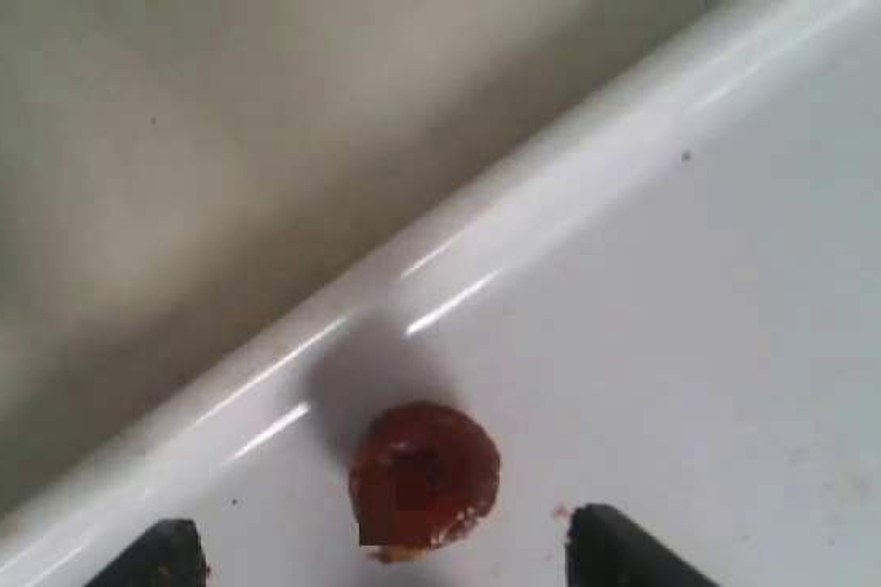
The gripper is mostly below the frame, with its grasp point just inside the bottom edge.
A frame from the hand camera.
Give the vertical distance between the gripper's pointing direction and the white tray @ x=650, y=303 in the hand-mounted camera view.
3 cm up
